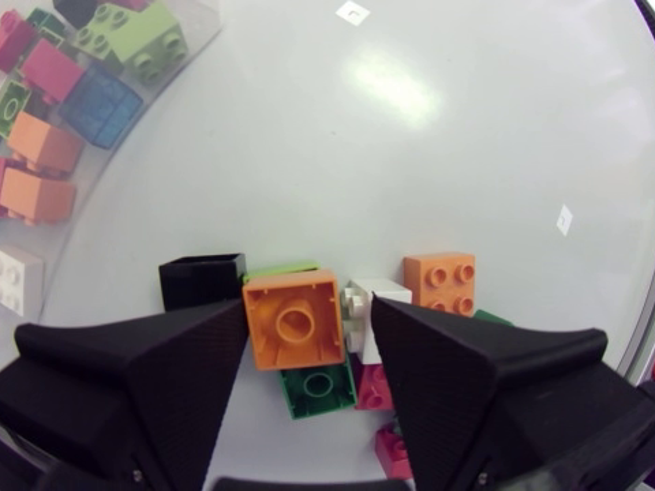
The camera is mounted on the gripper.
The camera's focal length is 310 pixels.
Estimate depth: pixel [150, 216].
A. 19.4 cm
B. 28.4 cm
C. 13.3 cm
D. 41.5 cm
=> C
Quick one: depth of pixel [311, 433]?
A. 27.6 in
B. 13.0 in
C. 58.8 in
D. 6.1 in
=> D
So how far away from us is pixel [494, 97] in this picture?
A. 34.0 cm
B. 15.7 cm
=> B
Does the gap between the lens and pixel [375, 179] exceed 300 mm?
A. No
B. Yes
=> A
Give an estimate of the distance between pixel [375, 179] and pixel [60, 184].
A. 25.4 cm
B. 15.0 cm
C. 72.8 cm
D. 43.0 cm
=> B
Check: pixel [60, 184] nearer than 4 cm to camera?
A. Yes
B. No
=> B
